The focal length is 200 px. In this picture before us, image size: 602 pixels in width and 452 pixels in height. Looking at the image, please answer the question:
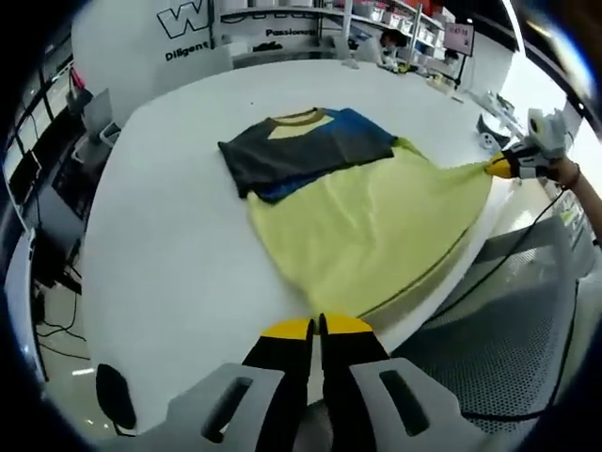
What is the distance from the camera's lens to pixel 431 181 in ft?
0.96

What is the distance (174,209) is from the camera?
0.812ft

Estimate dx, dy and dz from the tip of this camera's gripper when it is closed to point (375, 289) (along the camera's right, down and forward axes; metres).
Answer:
(0.069, 0.010, 0.052)

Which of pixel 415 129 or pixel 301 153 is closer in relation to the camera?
pixel 301 153

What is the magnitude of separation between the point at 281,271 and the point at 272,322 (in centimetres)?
5.6

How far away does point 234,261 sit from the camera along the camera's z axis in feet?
0.70

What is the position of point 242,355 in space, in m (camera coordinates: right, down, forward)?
(-0.062, 0.126, 0.158)

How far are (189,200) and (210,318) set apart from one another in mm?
173

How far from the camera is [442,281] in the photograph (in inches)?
8.09

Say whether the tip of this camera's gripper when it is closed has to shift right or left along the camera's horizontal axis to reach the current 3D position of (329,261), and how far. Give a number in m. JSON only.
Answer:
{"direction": "right", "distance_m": 0.028}

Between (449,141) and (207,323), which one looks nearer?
(207,323)

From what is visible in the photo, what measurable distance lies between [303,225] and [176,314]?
18.6 cm

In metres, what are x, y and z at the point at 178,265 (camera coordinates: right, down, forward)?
(-0.155, 0.047, 0.204)

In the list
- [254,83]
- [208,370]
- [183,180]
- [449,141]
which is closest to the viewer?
[208,370]

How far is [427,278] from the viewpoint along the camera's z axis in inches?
7.89

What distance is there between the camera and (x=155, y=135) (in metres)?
0.37

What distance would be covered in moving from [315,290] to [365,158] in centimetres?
23.4

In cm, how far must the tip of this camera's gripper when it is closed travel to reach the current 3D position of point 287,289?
7.8

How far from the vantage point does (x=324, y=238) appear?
0.758 ft

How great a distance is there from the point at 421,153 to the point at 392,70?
3.409 ft

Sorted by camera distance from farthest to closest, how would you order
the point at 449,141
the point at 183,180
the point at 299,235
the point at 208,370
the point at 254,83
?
the point at 254,83 > the point at 449,141 > the point at 183,180 > the point at 299,235 > the point at 208,370

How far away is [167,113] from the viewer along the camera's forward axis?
45.0 centimetres

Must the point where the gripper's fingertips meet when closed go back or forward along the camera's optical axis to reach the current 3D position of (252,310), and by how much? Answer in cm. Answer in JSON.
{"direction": "forward", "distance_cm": 6.0}

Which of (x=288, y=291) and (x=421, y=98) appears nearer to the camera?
(x=288, y=291)

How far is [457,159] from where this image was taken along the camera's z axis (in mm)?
365

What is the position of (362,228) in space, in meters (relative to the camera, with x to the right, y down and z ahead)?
(0.069, 0.003, 0.237)

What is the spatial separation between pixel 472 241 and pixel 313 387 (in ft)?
1.01
